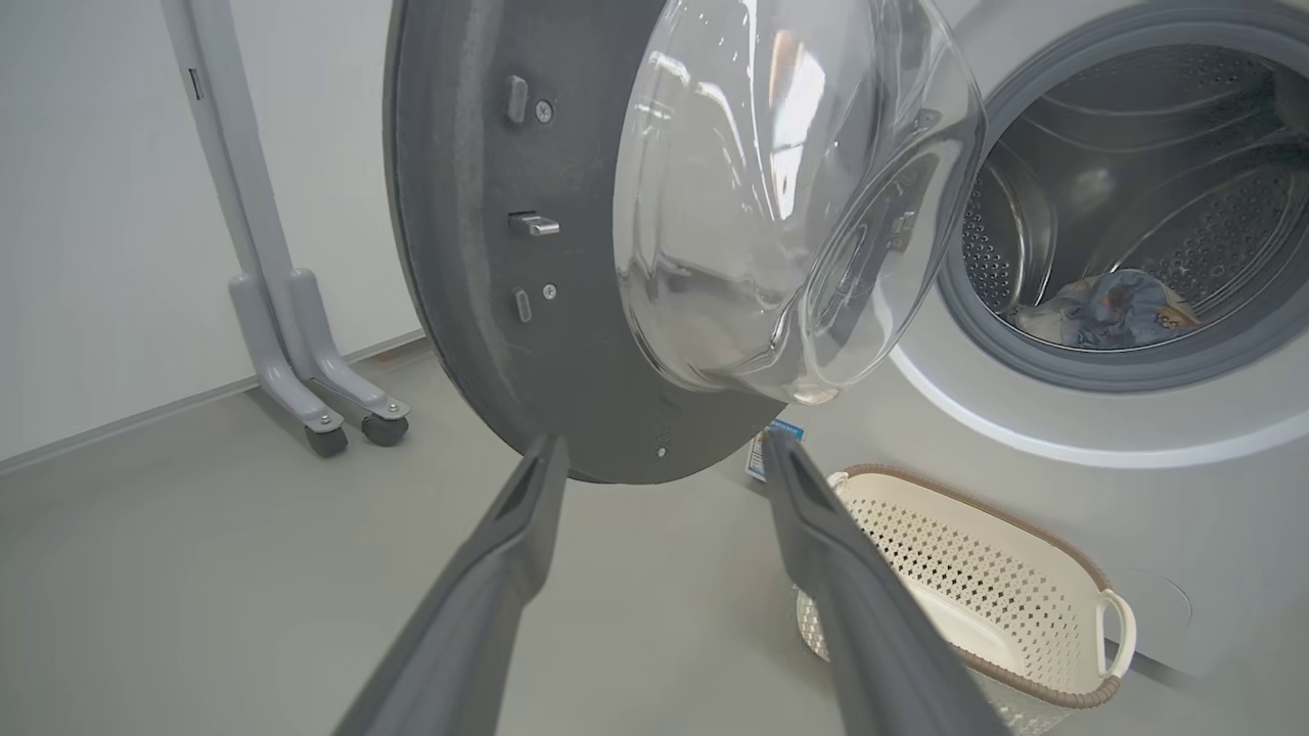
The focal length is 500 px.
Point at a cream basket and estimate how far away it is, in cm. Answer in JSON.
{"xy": [1010, 591], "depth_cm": 55.8}
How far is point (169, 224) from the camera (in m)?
0.59
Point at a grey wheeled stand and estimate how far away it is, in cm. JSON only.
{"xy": [298, 359], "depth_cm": 71.6}
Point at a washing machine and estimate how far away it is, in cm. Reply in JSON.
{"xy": [1133, 443], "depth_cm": 47.2}
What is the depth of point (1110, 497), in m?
0.49
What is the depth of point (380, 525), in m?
0.62
